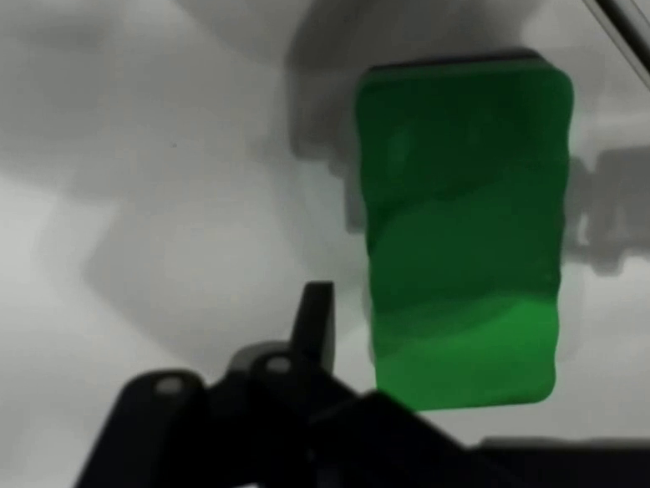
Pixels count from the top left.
Along its longest axis, the green eraser measures 9.8 centimetres.
The estimated depth of the green eraser from the camera is 14.7 centimetres.
The width across the green eraser works out to 5.0 centimetres.
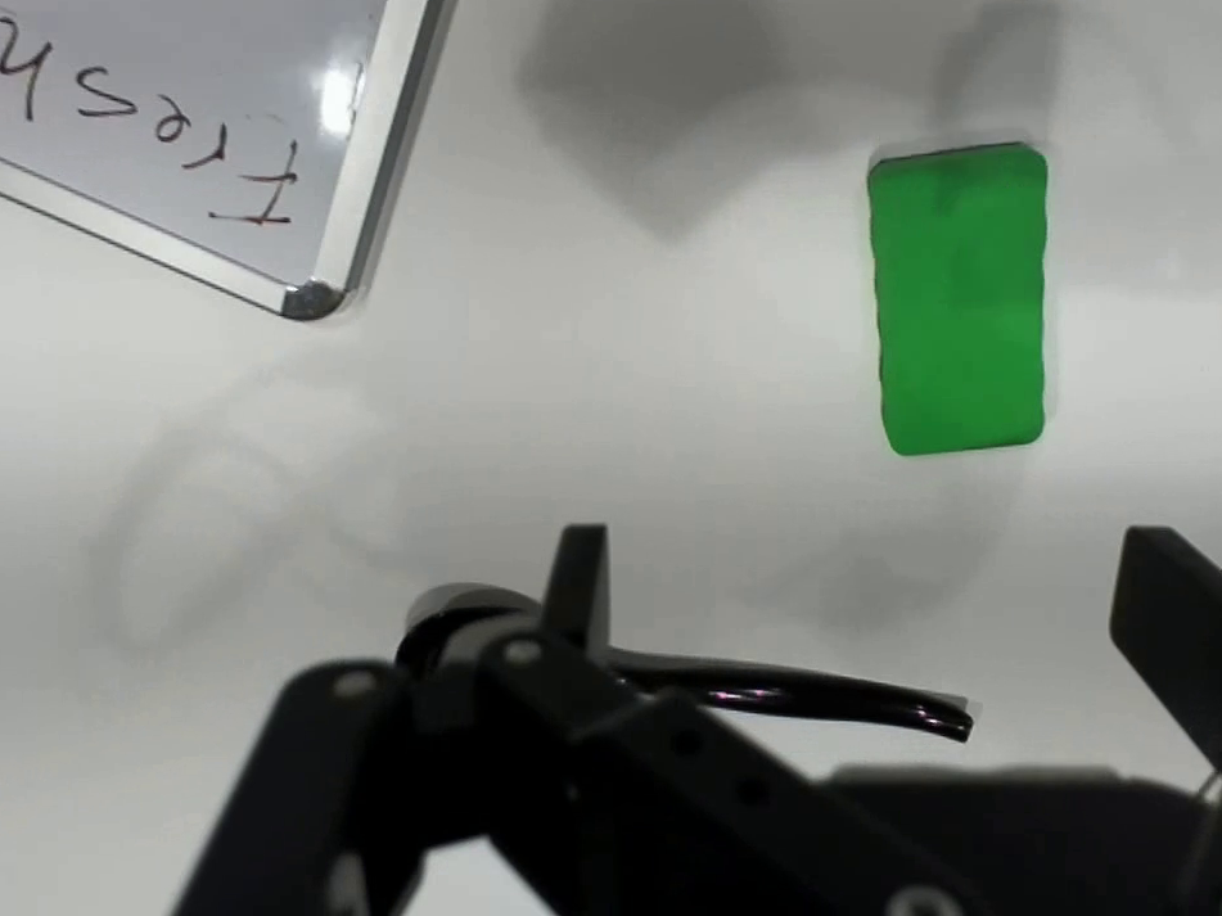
The estimated depth of the green eraser from the camera is 31.4 centimetres.
